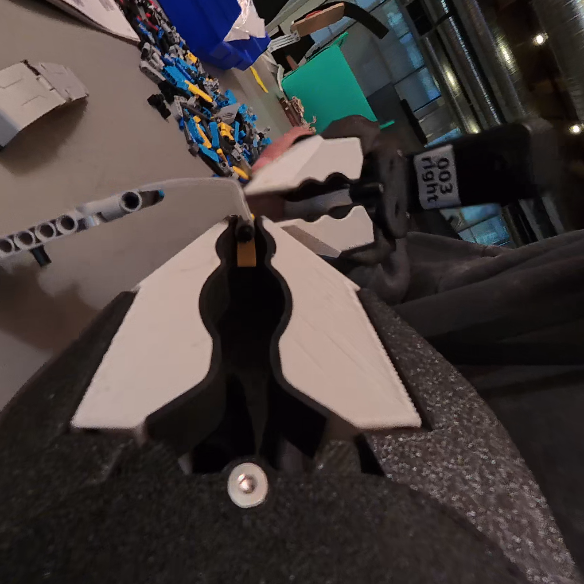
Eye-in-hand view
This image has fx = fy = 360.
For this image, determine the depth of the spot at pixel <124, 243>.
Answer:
21.5cm
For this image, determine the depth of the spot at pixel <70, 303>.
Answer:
16.6cm
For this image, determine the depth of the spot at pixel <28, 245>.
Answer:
12.2cm
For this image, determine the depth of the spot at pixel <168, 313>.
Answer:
8.5cm
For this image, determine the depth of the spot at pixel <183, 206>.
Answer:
30.1cm
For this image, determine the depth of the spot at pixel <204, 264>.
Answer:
10.2cm
